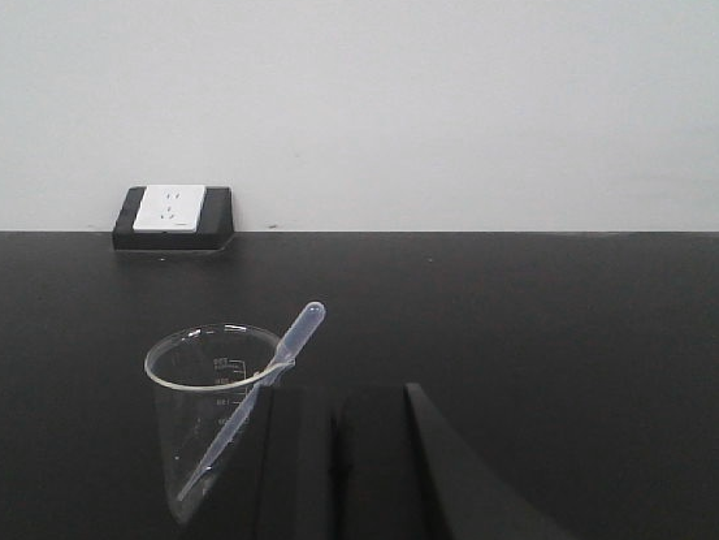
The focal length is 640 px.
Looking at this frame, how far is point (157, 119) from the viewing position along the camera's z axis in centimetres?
87.1

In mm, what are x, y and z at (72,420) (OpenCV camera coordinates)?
(-203, 107, 450)

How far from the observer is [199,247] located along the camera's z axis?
84.0cm

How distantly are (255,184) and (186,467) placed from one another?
608mm

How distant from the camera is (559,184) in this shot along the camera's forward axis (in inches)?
34.64

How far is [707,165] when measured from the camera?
0.865 metres

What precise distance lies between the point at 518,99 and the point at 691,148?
235 mm

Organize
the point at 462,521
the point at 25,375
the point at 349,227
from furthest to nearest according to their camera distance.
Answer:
the point at 349,227 → the point at 25,375 → the point at 462,521

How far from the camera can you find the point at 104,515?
0.357m

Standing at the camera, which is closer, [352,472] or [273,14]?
[352,472]

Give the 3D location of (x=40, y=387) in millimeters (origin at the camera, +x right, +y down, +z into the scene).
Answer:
(-248, 91, 496)

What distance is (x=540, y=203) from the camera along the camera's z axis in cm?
89.1

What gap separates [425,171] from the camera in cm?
88.1

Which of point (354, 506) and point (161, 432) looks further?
point (161, 432)

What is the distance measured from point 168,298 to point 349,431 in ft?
2.001

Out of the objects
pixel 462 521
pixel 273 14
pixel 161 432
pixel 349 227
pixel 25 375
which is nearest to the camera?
pixel 462 521

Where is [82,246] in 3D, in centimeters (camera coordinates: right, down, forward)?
(-37.3, -3.1, 85.6)

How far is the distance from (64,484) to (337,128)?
0.599 meters

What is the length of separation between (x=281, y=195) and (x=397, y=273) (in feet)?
0.807

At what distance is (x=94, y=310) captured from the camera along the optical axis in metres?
0.644

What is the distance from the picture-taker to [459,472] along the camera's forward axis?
89mm

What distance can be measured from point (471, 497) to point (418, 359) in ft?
1.518

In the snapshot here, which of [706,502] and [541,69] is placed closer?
[706,502]
